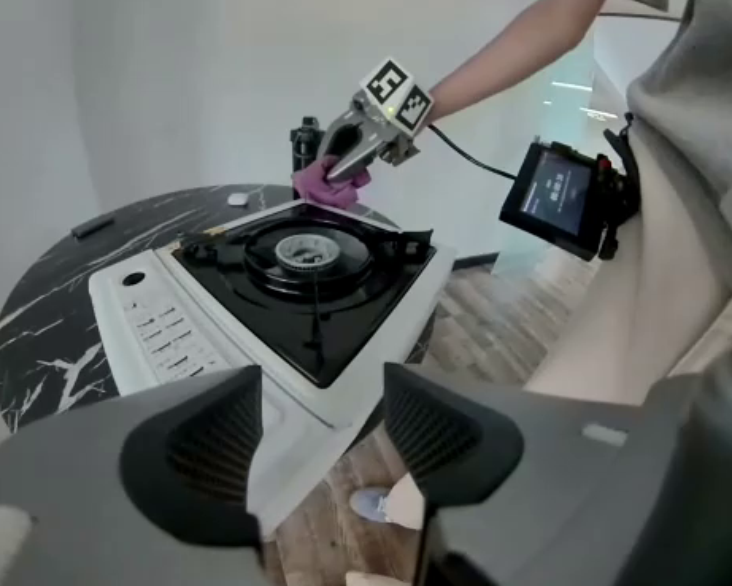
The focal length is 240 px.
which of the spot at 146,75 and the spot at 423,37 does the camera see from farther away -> spot at 423,37
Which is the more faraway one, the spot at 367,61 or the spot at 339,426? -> spot at 367,61
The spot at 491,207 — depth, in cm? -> 149.1
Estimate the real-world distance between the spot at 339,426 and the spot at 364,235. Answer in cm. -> 20.5
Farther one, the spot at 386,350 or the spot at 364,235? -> spot at 364,235
